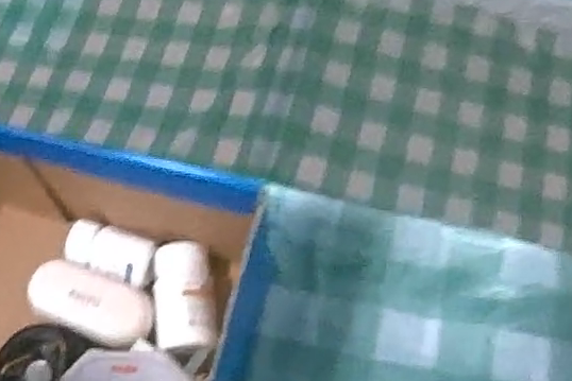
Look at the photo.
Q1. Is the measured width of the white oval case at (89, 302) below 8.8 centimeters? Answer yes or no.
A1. yes

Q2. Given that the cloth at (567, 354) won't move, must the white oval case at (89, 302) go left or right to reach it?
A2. right

